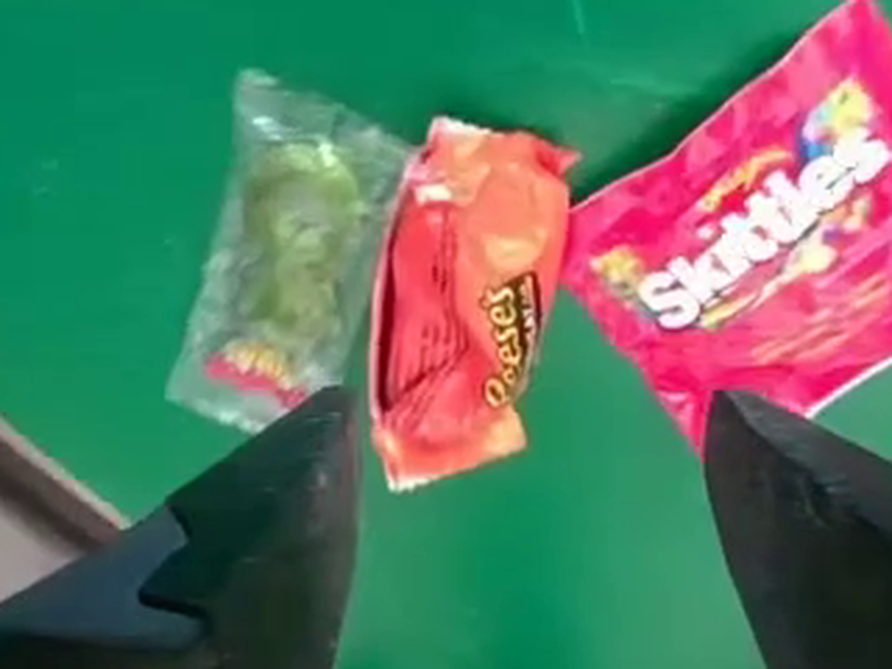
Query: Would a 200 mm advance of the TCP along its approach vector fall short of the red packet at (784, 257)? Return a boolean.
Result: False
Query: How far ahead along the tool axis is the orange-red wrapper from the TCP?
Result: Around 78 mm to go.
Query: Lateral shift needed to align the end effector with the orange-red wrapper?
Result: Probably 11 mm to the left.
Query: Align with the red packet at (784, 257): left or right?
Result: Right!
